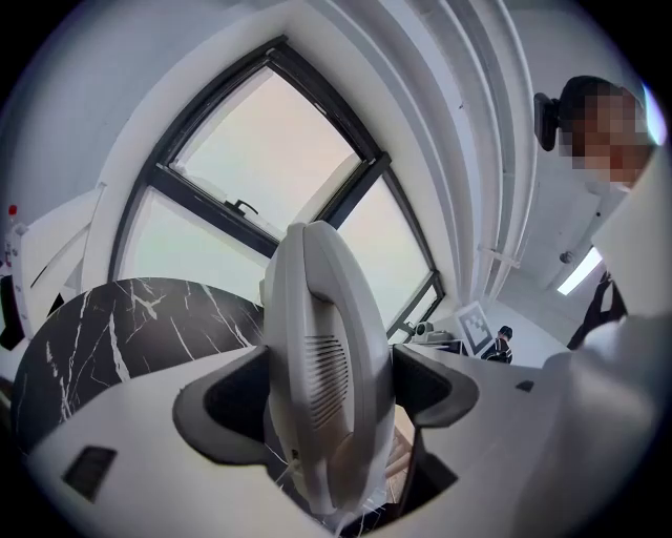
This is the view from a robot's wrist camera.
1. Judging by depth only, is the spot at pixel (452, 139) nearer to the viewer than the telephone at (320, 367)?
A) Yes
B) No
B) No
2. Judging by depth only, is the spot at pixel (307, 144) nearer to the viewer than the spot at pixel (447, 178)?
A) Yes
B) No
A) Yes
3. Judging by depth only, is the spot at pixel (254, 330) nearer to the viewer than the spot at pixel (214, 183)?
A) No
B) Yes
B) Yes
